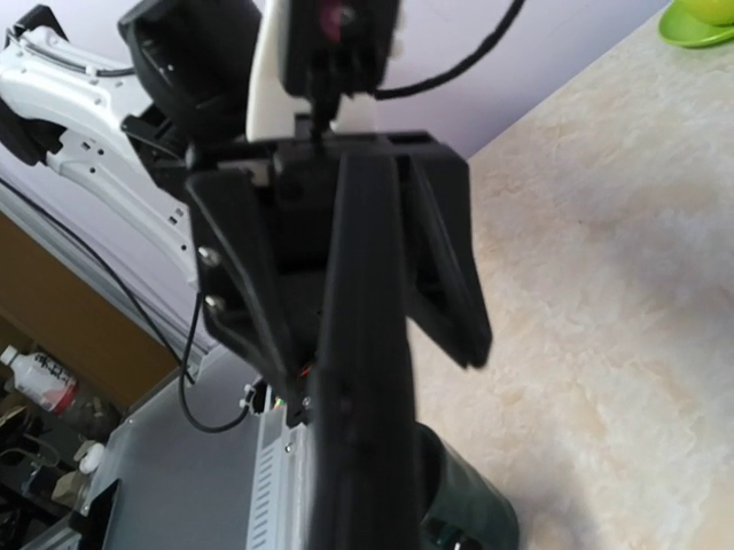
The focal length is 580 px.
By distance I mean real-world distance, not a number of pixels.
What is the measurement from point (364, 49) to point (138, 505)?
2.266 feet

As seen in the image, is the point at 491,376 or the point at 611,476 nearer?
the point at 611,476

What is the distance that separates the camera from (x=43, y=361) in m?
0.908

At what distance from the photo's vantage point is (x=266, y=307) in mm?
166

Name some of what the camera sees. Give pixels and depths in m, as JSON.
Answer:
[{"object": "case", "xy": [473, 502], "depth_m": 0.287}]

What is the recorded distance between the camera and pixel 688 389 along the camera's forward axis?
0.303m

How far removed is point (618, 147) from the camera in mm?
507

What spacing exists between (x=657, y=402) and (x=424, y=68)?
0.516 metres

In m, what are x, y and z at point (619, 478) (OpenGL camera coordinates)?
(0.143, -0.112, -0.298)

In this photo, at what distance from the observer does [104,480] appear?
82.8 centimetres

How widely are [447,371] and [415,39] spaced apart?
1.387 ft

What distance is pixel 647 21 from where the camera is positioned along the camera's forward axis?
633mm

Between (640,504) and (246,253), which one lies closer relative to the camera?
(246,253)

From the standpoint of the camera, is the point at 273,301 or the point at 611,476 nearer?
the point at 273,301

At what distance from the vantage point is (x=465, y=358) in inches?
7.19

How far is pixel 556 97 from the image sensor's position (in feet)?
2.166

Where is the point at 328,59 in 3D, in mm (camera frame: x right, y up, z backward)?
(-10, 69, -180)

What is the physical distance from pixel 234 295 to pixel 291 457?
364 mm
